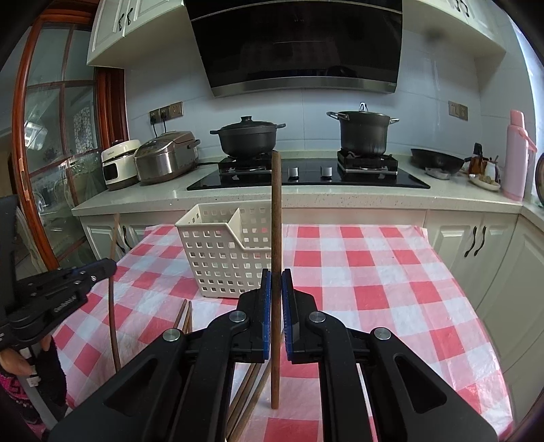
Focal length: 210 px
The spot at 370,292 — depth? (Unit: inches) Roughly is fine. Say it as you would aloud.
thirteen inches
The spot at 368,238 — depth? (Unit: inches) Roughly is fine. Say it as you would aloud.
nineteen inches
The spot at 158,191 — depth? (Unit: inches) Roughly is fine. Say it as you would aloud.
twenty-seven inches
